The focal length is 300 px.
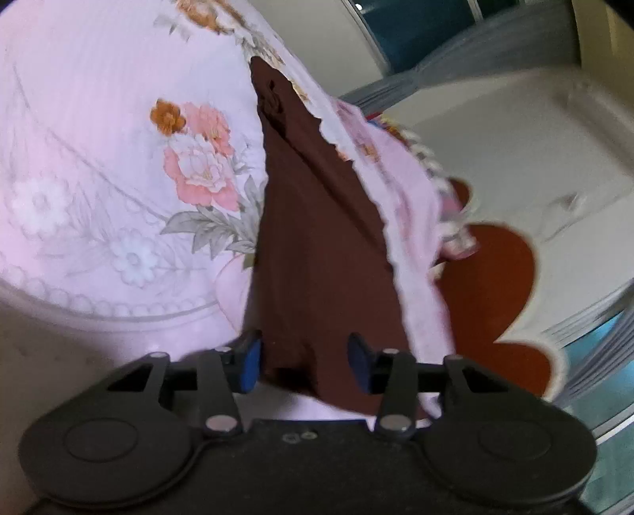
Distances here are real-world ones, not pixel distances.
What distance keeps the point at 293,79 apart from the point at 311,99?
0.320 ft

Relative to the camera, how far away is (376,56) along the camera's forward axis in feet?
5.26

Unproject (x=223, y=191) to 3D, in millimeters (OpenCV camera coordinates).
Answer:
(-50, -44, 162)

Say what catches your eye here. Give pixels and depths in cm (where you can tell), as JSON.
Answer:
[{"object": "small dark brown garment", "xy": [312, 237]}, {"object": "pink floral bedsheet", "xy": [99, 118], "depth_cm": 9.4}]

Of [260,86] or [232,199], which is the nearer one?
[232,199]

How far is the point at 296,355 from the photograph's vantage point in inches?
5.85

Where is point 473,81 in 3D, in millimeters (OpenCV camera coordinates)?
(1288, -1468, 1717)

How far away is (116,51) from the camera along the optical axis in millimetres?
110

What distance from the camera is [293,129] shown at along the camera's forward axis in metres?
0.33

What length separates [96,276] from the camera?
77mm

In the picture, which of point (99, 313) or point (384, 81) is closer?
point (99, 313)

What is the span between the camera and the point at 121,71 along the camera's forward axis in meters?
0.11

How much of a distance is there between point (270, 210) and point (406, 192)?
91.6cm

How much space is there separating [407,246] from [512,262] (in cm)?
63.2

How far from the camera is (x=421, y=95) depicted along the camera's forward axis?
182.4 cm

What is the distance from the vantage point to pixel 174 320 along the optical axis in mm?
101

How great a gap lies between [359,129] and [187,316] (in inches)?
45.63

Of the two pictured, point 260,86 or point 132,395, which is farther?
point 260,86
